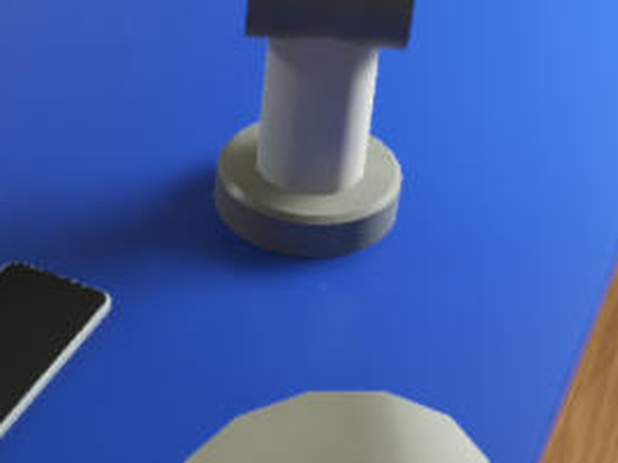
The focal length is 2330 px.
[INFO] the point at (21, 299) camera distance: 1.46 metres.
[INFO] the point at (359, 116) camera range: 1.51 metres.
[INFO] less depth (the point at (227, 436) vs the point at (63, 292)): The point at (227, 436).
